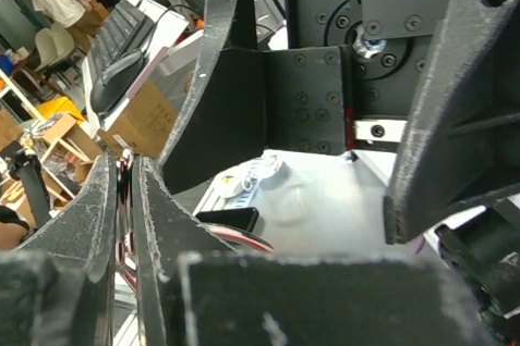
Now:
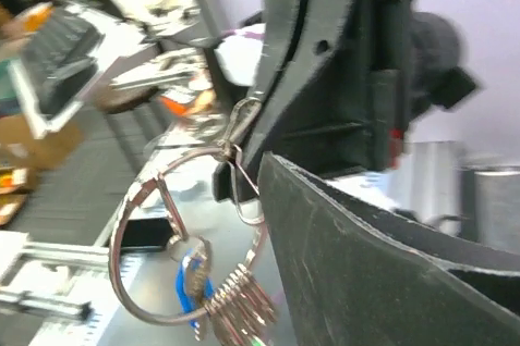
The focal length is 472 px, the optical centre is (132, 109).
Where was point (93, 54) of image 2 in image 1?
[145, 47]
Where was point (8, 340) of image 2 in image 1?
hidden
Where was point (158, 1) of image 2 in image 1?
out of view
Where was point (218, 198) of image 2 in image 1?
moved
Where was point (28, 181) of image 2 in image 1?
hidden
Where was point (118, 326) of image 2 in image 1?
hidden
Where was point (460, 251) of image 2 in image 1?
on the gripper
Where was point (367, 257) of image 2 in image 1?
on the gripper
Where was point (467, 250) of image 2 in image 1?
on the gripper
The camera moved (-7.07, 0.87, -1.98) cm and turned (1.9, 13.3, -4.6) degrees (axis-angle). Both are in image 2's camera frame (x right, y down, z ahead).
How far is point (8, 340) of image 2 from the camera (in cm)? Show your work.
Same point in image 1: hidden, so can't triangulate
Estimated depth ~ 104.8 cm
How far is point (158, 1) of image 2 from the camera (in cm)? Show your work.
Same point in image 1: out of view, so can't triangulate
Estimated depth ~ 138.8 cm
